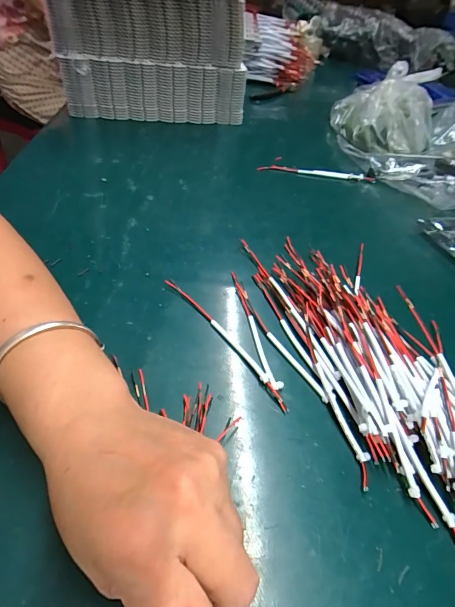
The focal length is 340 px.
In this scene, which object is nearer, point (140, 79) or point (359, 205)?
point (359, 205)

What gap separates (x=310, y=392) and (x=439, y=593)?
13.0 centimetres

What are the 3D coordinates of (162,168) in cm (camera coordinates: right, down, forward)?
(-9.3, -19.2, 49.3)

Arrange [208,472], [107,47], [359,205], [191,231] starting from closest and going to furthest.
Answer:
[208,472] < [191,231] < [359,205] < [107,47]

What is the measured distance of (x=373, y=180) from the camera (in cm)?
51.9

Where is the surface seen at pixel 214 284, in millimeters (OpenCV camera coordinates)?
(-13, -19, 345)

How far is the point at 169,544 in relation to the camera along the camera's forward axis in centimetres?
12.9

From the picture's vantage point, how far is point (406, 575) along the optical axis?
0.19 m

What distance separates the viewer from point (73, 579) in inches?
7.09

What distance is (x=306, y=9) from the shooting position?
1.23 metres

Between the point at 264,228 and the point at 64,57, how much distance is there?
0.41m

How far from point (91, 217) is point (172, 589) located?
1.184 feet

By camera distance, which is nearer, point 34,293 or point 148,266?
point 34,293

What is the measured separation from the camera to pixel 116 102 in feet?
1.87

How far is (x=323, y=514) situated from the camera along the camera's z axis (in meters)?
0.21

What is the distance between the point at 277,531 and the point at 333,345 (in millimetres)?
140

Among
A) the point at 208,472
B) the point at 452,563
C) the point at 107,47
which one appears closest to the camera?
the point at 208,472

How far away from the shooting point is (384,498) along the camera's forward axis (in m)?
0.22

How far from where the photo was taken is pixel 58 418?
0.18 meters

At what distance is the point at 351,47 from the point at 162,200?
37.75 inches

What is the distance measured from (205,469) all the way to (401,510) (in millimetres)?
148

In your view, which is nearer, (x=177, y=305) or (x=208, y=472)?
(x=208, y=472)

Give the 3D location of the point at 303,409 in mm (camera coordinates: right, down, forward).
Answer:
(57, 80, 258)
